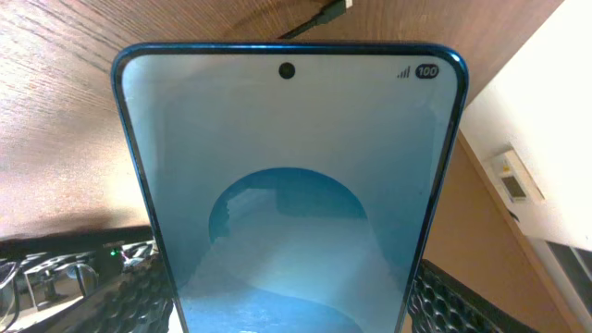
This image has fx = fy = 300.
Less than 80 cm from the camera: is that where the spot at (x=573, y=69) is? yes
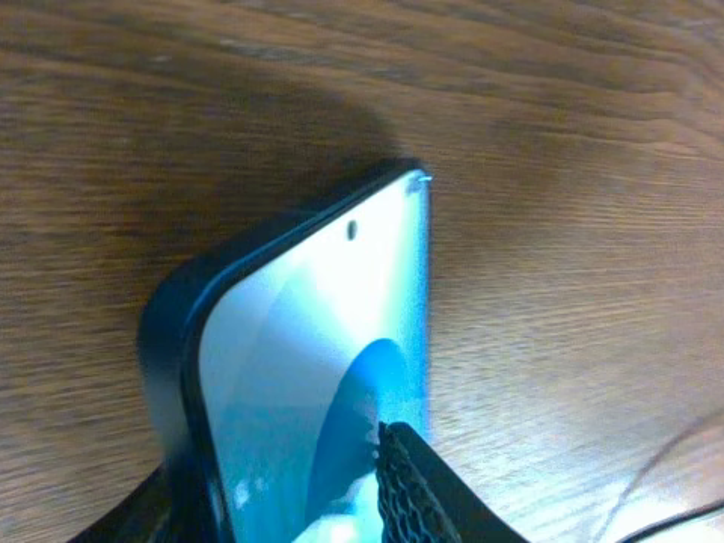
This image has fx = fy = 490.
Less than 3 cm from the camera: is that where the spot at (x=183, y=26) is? no
